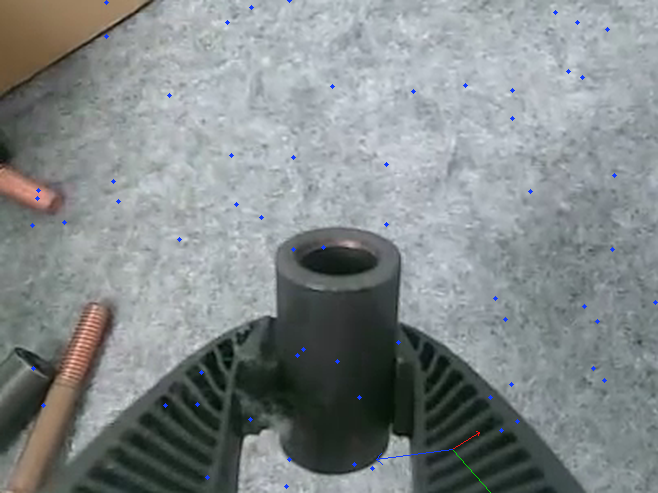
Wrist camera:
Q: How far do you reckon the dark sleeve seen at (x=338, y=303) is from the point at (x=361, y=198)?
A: 149 mm.
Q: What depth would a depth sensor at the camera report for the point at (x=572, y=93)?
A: 248 mm.
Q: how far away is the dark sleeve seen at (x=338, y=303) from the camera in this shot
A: 110 mm.
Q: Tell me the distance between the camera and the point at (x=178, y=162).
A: 283 mm.
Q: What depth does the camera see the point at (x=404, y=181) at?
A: 254 mm.
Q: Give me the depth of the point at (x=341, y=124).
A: 269 mm.
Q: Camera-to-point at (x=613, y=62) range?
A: 248 mm.
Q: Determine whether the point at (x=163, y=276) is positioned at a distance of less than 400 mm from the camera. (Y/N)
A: Y.
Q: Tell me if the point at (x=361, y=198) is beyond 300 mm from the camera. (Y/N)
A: N.
